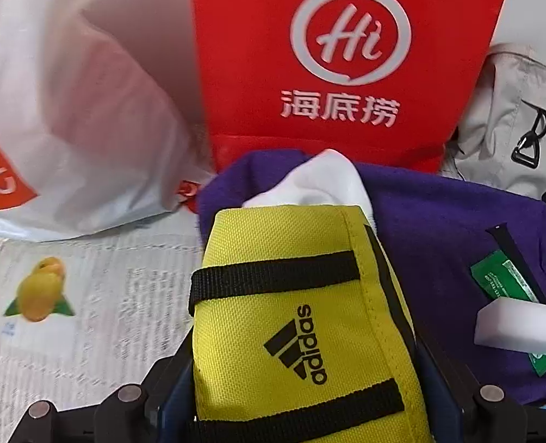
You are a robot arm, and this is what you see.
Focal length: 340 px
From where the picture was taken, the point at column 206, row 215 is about 25.6 centimeters away.
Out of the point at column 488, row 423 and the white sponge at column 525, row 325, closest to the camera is the point at column 488, row 423.
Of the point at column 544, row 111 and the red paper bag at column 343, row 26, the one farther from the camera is the point at column 544, row 111.
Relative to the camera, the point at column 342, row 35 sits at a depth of 20.7 centimeters.
